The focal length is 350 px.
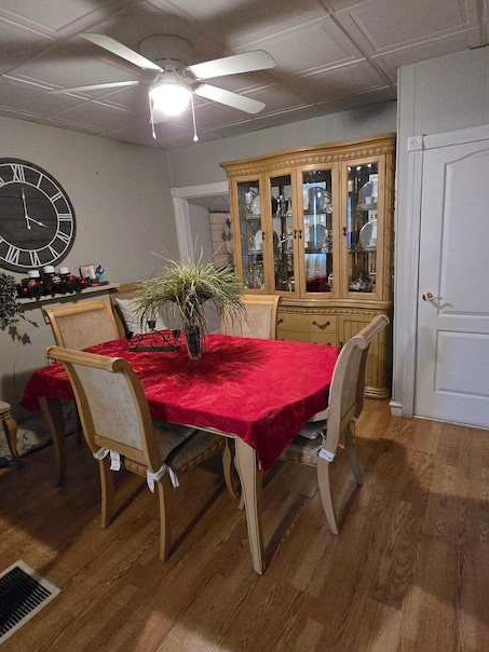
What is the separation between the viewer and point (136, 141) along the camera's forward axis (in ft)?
11.9

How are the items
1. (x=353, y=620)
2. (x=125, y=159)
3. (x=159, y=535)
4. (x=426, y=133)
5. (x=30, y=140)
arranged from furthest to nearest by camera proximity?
1. (x=125, y=159)
2. (x=30, y=140)
3. (x=426, y=133)
4. (x=159, y=535)
5. (x=353, y=620)

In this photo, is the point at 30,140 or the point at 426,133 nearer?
the point at 426,133

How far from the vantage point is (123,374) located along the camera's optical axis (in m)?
1.37

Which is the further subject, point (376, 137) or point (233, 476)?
point (376, 137)

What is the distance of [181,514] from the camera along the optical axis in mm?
1923

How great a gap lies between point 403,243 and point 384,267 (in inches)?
12.6

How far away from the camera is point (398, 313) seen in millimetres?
2579

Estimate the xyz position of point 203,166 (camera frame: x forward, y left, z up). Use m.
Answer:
(3.88, 0.44, 1.75)

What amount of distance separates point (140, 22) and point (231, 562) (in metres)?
2.53

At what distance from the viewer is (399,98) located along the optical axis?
227cm

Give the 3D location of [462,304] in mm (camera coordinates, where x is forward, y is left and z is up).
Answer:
(2337, -1479, 143)

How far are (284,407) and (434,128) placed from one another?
2.06 metres

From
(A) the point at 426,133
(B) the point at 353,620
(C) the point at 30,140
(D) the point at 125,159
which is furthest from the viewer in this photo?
(D) the point at 125,159

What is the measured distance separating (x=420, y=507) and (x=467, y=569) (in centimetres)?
35

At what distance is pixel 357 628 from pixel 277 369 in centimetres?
104

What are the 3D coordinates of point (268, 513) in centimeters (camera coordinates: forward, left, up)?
(188, -13, -99)

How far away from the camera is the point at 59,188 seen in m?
3.13

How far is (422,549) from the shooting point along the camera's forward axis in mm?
1589

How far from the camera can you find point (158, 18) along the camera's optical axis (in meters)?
1.64

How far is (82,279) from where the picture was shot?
125 inches

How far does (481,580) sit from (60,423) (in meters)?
2.27

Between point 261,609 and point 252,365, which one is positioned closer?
point 261,609
